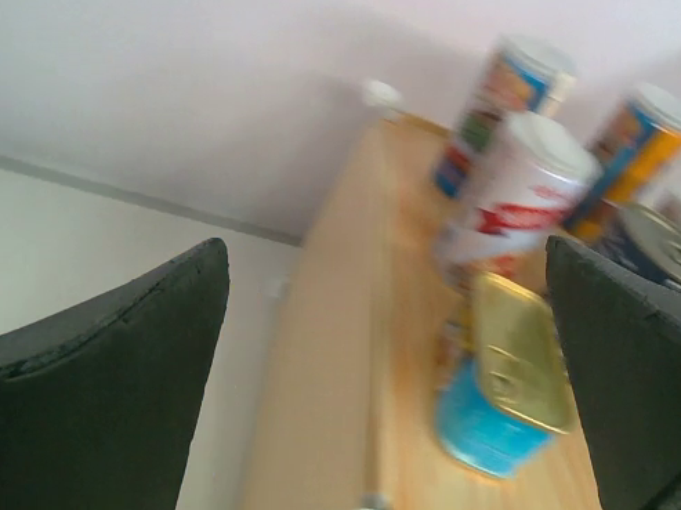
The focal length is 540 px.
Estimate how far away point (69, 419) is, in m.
0.077
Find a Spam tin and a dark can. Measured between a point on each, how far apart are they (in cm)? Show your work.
Spam tin: pixel (504, 405), depth: about 24.5 cm
Dark can: pixel (640, 239), depth: about 32.0 cm
Offset in the image plane: about 11.8 cm
Depth offset = 32.0 - 24.5 = 7.5 cm
Total distance = sqrt(offset in the image plane^2 + depth offset^2) = sqrt(11.8^2 + 7.5^2) = 14.0 cm
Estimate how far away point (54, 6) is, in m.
0.562
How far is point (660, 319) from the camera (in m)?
0.088
